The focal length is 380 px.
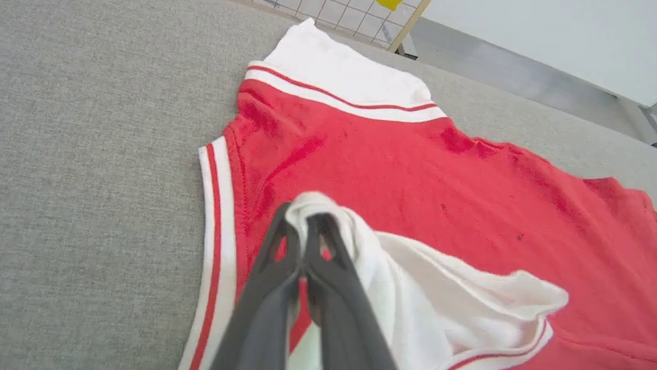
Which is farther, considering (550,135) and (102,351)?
(550,135)

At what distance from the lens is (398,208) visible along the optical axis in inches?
9.58

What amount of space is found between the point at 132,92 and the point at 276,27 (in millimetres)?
143

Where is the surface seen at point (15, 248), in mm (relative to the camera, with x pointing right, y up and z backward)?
(-133, -27, -145)

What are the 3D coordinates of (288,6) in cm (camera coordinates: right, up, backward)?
(-8.7, 38.8, -80.8)

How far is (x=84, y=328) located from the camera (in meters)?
0.143

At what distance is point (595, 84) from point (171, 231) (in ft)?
5.197

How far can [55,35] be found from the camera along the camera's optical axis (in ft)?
0.676

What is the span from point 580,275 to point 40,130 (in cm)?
35.8

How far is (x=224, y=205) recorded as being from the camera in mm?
191

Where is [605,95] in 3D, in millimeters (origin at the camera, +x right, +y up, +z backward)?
(1031, 334, -1492)

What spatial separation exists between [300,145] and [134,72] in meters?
0.110

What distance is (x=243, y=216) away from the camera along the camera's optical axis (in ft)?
0.627

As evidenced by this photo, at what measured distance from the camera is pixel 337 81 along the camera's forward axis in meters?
0.287

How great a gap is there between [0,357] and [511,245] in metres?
0.288

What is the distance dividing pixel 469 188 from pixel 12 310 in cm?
27.5

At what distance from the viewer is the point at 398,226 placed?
23.3cm

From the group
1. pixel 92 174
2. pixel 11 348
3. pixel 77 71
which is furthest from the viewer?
pixel 77 71

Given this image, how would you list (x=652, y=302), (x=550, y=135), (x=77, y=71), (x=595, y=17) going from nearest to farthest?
(x=77, y=71)
(x=652, y=302)
(x=550, y=135)
(x=595, y=17)

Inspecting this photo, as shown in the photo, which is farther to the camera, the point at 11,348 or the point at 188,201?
the point at 188,201

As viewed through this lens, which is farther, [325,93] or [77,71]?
[325,93]

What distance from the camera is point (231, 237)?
0.184m

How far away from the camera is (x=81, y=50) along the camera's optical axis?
0.686 ft
